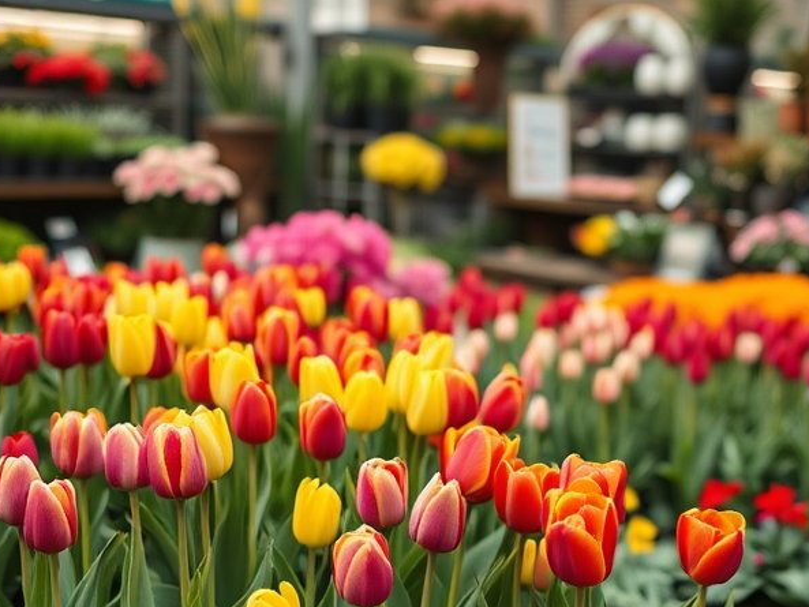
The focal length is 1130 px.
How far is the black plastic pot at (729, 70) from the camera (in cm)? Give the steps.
Edge pixels: (727, 45), (727, 96)
True size ~ 22.8 cm
Size in the image = 96 - 45 = 51 px
Depth = focal length * true size / size in the image = 1130 * 22.8 / 51 = 505.2 cm
